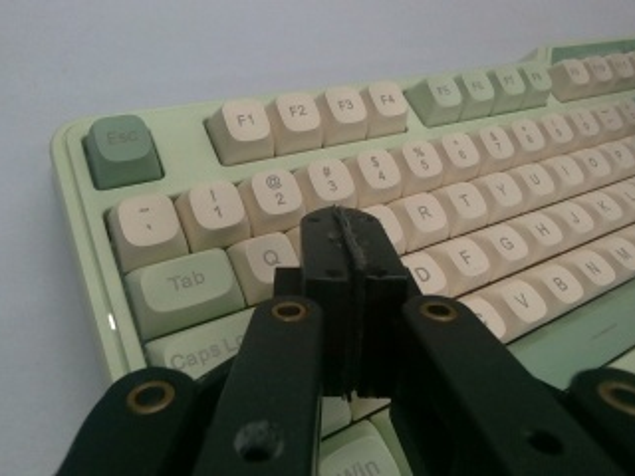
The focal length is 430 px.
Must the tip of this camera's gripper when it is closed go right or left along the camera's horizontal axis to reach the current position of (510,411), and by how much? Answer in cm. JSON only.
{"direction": "right", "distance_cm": 2.0}

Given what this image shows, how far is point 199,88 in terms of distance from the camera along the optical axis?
0.630ft

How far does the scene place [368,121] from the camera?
0.158 metres

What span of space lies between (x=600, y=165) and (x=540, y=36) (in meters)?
0.174

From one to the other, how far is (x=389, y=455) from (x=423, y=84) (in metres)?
0.135

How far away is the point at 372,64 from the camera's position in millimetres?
239

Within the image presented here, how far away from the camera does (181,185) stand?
0.127 metres

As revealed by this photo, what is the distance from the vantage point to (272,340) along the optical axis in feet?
0.217

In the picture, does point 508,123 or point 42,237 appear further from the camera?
point 508,123

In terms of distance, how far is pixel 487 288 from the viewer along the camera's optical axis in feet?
0.456

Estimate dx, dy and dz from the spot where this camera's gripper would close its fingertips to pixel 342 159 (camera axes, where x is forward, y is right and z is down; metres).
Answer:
(0.038, 0.005, -0.029)

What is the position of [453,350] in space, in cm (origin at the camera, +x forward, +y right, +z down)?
(6.5, 2.0, 1.7)

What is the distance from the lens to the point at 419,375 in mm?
69

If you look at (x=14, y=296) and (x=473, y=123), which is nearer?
(x=14, y=296)

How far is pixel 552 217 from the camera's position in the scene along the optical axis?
0.163 m

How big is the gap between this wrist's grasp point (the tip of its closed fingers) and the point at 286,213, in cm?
2.0

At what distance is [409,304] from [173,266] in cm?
6.2

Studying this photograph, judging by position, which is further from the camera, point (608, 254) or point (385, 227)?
point (608, 254)

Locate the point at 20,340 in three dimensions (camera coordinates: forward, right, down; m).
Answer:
(0.118, -0.085, 0.029)

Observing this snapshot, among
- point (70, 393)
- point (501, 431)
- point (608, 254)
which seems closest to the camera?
point (501, 431)

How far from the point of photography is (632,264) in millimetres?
161

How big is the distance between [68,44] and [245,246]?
0.470 ft

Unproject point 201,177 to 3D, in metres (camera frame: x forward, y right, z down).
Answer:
(0.130, -0.036, -0.019)

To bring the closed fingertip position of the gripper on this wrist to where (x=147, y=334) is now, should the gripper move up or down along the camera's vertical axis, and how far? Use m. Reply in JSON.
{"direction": "down", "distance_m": 0.021}

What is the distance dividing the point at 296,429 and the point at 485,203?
0.421ft

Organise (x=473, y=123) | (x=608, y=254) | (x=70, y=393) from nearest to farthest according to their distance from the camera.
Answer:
(x=70, y=393) → (x=608, y=254) → (x=473, y=123)

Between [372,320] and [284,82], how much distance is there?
0.163m
